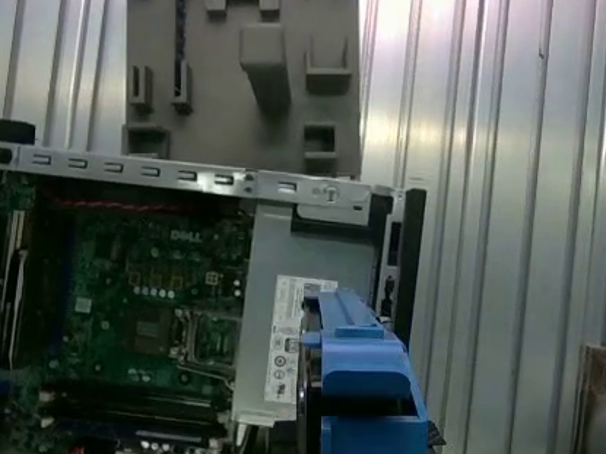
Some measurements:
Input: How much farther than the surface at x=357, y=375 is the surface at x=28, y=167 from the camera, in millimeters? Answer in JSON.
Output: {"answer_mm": 237}
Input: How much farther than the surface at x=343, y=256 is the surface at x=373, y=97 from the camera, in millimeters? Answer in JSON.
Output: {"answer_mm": 166}
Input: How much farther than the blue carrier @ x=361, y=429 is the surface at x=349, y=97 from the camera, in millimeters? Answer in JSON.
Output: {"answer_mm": 406}
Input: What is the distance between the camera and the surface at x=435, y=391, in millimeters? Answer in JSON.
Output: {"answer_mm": 516}
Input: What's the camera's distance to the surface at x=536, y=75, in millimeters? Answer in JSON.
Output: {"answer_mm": 523}
